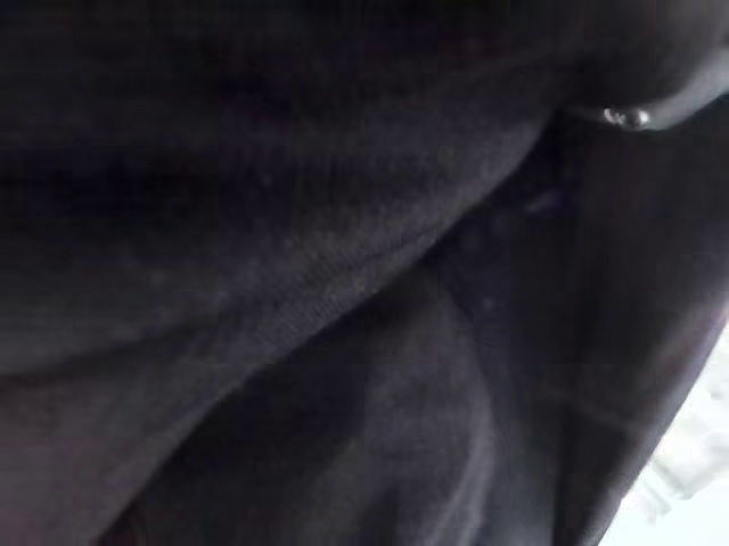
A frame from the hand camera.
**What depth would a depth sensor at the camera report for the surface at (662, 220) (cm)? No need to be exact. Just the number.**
7

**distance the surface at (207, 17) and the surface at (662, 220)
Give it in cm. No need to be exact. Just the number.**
8

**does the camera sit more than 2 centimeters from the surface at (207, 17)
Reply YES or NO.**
YES

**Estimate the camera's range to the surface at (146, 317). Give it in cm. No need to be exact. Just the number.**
4

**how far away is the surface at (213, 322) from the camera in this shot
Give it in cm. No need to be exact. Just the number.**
4

